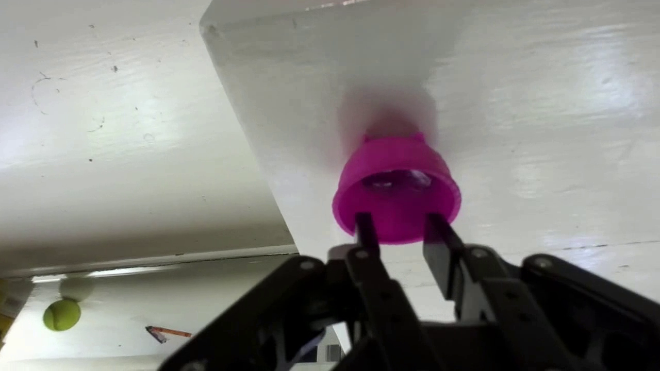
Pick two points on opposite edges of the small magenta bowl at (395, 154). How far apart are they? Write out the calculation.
Physical span ≈ 5.3 cm
Edges: (334, 197), (455, 183)
Span in the image = sqrt((455 - 334)^2 + (197 - 183)^2) = 122 px
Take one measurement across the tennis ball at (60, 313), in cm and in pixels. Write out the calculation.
Physical span ≈ 6.3 cm
Edges: (55, 301), (68, 329)
Span in the image = sqrt((68 - 55)^2 + (329 - 301)^2) = 31 px
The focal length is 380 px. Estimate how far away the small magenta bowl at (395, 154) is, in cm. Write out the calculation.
Depth = focal length * physical span / span in the image = 380 * 5.3 / 122 = 16.5 cm
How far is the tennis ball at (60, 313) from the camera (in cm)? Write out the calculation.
Depth = focal length * physical span / span in the image = 380 * 6.3 / 31 = 77.2 cm
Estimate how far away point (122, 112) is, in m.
0.44
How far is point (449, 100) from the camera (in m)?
0.17
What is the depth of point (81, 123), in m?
0.45
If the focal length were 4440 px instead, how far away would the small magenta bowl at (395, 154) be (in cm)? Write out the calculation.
Depth = focal length * physical span / span in the image = 4440 * 5.3 / 122 = 192.9 cm
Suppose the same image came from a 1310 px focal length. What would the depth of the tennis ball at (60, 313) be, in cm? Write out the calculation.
Depth = focal length * physical span / span in the image = 1310 * 6.3 / 31 = 266.2 cm
